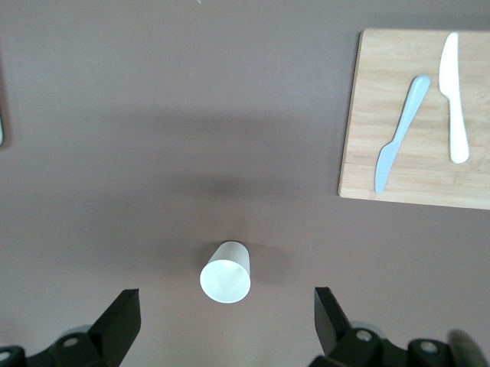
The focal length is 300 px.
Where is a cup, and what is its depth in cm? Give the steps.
Location: (225, 277)
Opposite edges: (225, 242), (225, 303)
Apparent size = 303 - 242 = 61 px
Actual size ≈ 9.7 cm
Depth = focal length · actual size / apparent size = 300 · 9.7 / 61 = 47.7 cm
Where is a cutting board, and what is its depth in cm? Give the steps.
Location: (393, 56)
Opposite edges: (414, 202), (418, 30)
Apparent size = √((418 - 414)² + (202 - 30)²) = 172 px
Actual size ≈ 24.3 cm
Depth = focal length · actual size / apparent size = 300 · 24.3 / 172 = 42.4 cm
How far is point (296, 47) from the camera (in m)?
0.420
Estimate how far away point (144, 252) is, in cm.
53.8
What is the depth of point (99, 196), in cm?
51.6
